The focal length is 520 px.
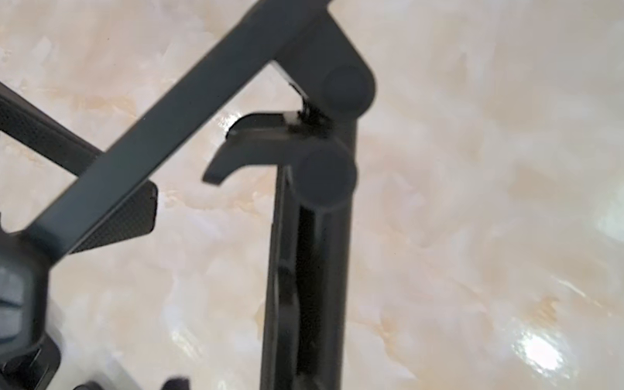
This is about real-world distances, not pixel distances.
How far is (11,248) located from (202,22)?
231 mm

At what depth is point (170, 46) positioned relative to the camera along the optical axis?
0.943 ft

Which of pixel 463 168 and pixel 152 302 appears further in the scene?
pixel 152 302

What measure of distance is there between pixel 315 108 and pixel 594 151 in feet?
0.567

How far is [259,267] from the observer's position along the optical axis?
0.845 feet

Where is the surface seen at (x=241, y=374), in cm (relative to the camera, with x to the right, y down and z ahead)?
(-3.5, 7.7, 25.4)

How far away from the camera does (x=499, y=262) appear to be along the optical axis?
23.4 centimetres

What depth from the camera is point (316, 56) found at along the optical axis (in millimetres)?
95

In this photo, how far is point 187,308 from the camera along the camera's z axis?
265 mm

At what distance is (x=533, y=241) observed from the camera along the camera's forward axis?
23.2cm

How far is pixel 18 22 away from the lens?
321 millimetres

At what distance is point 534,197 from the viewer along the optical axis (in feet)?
0.767

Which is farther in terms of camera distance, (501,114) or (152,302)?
(152,302)

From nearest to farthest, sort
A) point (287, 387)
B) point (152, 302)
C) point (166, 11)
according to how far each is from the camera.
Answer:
1. point (287, 387)
2. point (152, 302)
3. point (166, 11)

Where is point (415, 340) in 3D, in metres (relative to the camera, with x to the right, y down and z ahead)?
(0.041, 0.056, 0.238)

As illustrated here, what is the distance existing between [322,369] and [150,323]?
0.191 metres

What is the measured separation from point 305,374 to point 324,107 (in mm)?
45

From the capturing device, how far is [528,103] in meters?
0.239

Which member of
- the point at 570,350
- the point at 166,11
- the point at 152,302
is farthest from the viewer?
the point at 166,11

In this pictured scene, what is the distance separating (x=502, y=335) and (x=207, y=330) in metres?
0.131

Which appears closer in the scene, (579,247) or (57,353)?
(579,247)

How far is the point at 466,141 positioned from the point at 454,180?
1.7 centimetres

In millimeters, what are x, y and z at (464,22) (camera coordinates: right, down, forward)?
(71, -78, 249)
